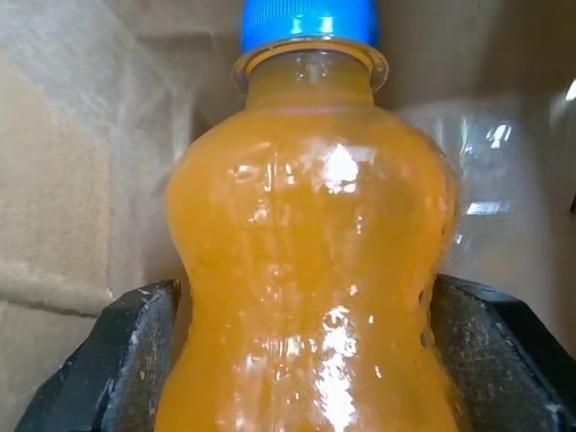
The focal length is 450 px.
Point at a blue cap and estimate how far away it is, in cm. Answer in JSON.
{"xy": [285, 9], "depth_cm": 8.2}
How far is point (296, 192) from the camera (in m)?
0.075
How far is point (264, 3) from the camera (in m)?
0.084
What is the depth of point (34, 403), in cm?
6.3
